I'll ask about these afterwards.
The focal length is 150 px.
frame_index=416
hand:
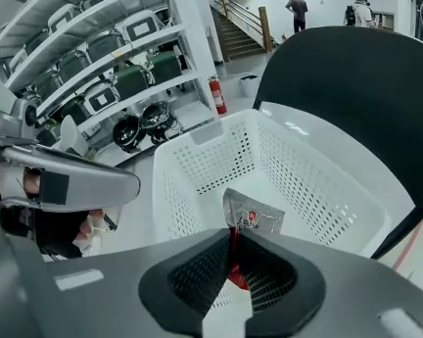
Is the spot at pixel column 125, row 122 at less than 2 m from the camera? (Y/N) Y.
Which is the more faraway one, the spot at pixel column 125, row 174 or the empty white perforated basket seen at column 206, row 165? The empty white perforated basket seen at column 206, row 165.
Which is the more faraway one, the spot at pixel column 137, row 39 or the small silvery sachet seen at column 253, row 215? The spot at pixel column 137, row 39.
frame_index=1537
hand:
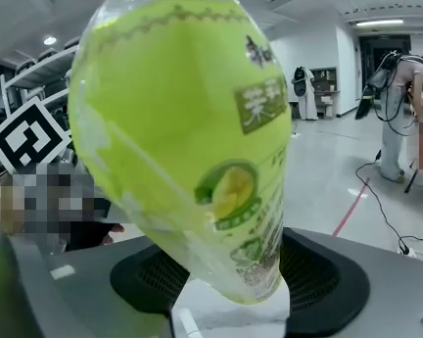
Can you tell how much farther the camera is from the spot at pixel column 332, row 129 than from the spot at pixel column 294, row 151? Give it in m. 0.32 m.
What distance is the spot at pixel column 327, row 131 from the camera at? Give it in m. 2.19 m.
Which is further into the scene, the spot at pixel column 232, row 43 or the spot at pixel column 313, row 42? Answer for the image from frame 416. The spot at pixel column 232, row 43.
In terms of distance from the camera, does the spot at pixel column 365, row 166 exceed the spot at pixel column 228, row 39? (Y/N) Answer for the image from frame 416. N.
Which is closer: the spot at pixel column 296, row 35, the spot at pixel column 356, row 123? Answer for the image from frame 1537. The spot at pixel column 356, row 123.
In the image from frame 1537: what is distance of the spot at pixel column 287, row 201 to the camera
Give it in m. 1.16 m.
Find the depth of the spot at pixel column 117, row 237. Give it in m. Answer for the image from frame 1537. 1.28 m.
